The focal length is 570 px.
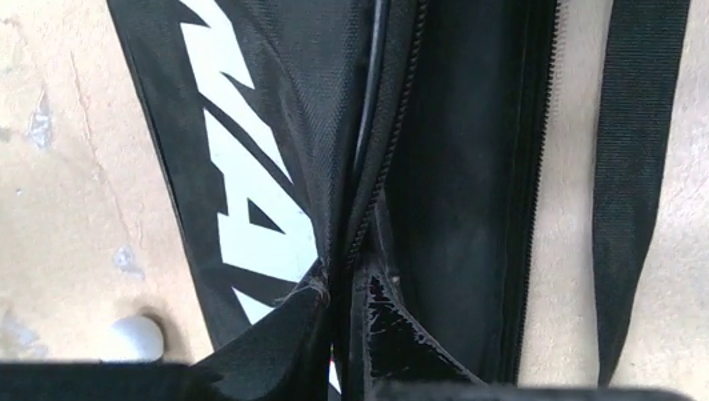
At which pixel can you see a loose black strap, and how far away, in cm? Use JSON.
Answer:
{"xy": [643, 85], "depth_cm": 15.1}

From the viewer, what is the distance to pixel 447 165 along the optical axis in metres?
0.178

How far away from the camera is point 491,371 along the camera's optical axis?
0.203 meters

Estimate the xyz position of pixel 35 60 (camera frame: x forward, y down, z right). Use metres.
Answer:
(0.240, -0.058, -0.132)

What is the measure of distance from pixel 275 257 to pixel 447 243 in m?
0.073

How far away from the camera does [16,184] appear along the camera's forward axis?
27.6 centimetres

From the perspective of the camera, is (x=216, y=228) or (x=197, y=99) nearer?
(x=197, y=99)

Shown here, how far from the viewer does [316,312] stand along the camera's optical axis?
106 mm

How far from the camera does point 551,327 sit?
0.633 feet

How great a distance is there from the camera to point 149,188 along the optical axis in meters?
0.242

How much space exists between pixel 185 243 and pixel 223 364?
6.83 inches

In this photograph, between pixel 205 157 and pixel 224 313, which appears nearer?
pixel 205 157

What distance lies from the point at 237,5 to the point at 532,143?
10.5 centimetres

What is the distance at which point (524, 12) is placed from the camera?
0.154m

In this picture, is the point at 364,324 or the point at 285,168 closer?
the point at 364,324

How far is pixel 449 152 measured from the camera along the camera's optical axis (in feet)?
0.578

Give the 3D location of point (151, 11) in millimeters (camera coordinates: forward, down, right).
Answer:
(205, -68, -73)

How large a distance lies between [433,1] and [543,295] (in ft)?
0.332
